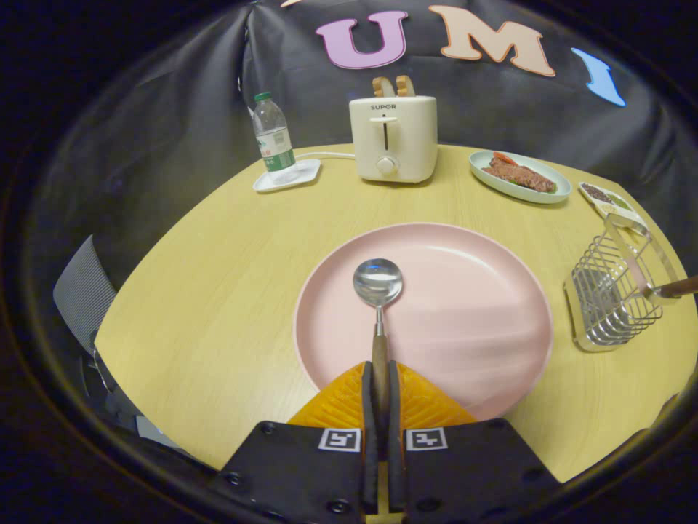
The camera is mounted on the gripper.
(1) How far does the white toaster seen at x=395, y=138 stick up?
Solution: 0.165 m
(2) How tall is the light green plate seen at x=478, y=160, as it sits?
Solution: 0.036 m
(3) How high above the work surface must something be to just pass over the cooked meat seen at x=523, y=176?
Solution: 0.052 m
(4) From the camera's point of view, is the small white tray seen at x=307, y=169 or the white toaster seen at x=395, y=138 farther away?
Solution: the small white tray
